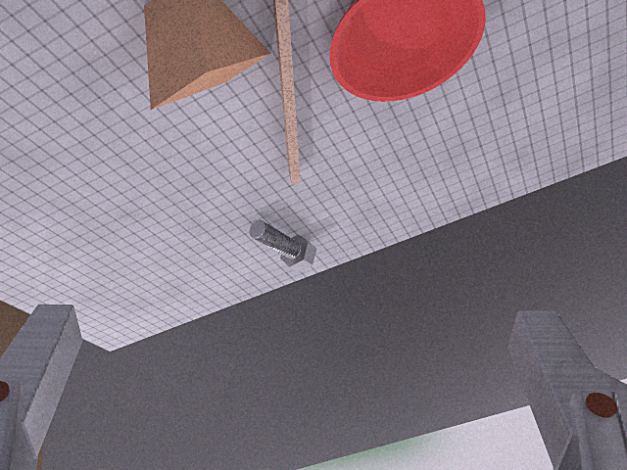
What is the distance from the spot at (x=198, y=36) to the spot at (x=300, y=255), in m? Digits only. 0.323
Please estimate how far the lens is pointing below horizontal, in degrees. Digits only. 33
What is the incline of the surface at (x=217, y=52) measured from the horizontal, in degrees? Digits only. 90
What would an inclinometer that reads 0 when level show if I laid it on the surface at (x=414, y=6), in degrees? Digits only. 0
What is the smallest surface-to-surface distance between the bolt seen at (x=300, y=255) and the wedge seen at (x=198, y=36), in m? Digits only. 0.171
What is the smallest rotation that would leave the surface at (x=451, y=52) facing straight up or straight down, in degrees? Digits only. 57
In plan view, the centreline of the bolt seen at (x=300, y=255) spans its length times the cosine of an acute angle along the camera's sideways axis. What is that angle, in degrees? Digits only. 55
